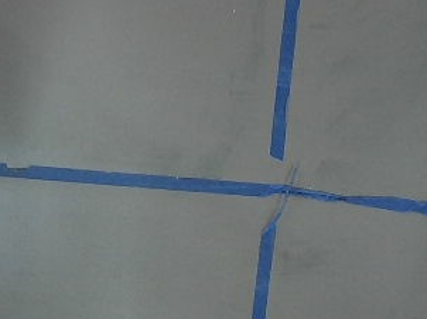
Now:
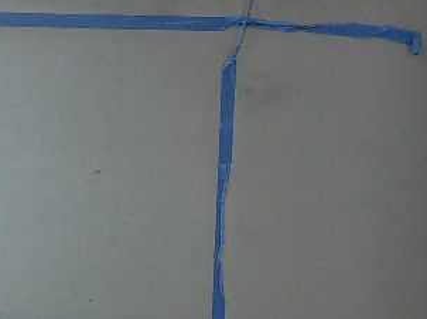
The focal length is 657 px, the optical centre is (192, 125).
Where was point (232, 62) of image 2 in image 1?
[272, 228]
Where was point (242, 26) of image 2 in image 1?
[284, 193]
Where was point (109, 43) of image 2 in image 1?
[152, 202]
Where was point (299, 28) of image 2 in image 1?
[339, 199]
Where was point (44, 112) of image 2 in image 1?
[83, 265]
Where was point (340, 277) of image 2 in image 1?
out of view
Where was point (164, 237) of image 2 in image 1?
out of view
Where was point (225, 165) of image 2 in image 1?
out of view
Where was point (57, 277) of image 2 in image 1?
out of view
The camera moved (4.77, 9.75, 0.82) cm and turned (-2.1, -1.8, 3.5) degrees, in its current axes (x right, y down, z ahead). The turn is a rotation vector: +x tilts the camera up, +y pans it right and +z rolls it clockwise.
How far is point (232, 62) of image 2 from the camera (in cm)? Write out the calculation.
In image 1: (272, 228)
Lens distortion: small
Without the rotation = (272, 228) rotated by (2.1, 1.8, -3.5) degrees = (298, 198)
Shift in y = 198 − 62 = 136 px
Pixels from centre = 198 − 125 = 73 px
Depth = (focal length × move down − pixels from centre × move ahead) / shift = (657 × 9.75 − 73 × 0.82) / 136 = (6405.75 − 59.86) / 136 = 6345.89 / 136 = 46.7 cm
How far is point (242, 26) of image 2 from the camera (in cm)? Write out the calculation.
In image 1: (284, 193)
Lens distortion: small
Without the rotation = (284, 193) rotated by (2.1, 1.8, -3.5) degrees = (308, 163)
Shift in y = 163 − 26 = 137 px
Pixels from centre = 163 − 125 = 38 px
Depth = (focal length × move down − pixels from centre × move ahead) / shift = (657 × 9.75 − 38 × 0.82) / 137 = (6405.75 − 31.16) / 137 = 6374.59 / 137 = 46.5 cm
